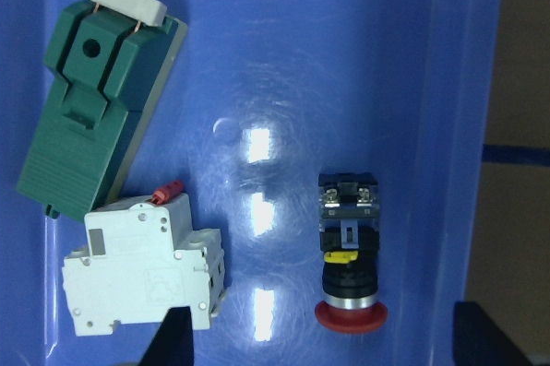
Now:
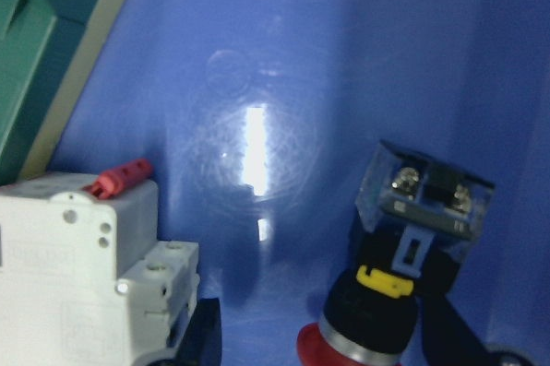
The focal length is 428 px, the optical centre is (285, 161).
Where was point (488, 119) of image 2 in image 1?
[385, 149]
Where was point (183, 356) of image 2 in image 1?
on the gripper
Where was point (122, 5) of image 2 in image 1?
[160, 95]
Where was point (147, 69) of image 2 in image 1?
[176, 132]
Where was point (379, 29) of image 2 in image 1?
[315, 100]
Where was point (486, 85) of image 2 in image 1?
[382, 129]
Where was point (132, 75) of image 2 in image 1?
[167, 135]
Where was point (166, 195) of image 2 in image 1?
[192, 208]
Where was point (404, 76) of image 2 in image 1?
[332, 126]
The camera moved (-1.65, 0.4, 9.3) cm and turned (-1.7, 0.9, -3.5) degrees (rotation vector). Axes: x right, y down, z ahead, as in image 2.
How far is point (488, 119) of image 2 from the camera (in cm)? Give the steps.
Same point in image 1: (385, 149)
Lens distortion: small
With the camera's turn undone = (385, 149) rotated by (1.7, -0.9, 3.5) degrees = (379, 142)
Parallax in x = 379 - 488 = -109 px
Pixels from centre = 379 - 285 = 94 px
Depth = (focal length * move right - pixels from centre * move ahead) / parallax = (428 * (-1.65) - 94 * 9.3) / (-109) = (-706.2 - 874.2) / (-109) = -1580.4 / (-109) = 14.5 cm
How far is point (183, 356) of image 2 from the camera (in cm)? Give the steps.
Same point in image 1: it moves with the camera, so can't triangulate
Estimated depth ~ 11.5 cm
